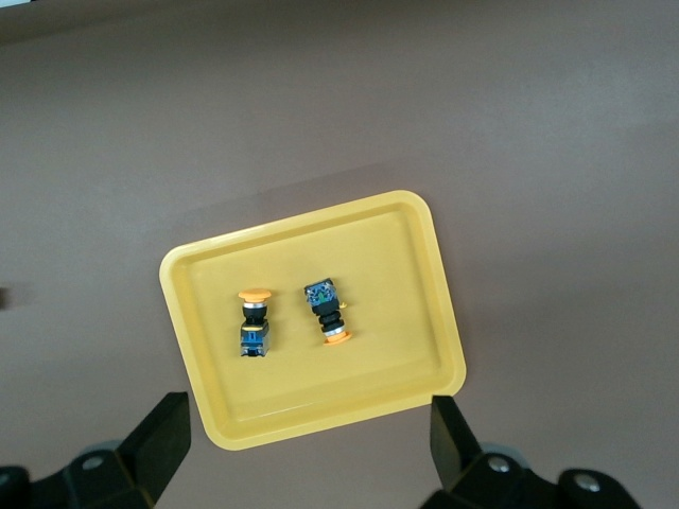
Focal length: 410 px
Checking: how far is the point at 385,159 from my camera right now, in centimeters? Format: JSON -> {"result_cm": 50.7}
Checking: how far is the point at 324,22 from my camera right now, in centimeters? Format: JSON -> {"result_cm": 49.3}
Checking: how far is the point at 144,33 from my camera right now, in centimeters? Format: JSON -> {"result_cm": 49.4}
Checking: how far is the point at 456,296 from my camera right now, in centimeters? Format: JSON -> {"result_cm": 52.0}
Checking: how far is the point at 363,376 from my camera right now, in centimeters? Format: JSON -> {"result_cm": 53.0}
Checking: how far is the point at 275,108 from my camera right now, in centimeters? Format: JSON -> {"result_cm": 50.1}
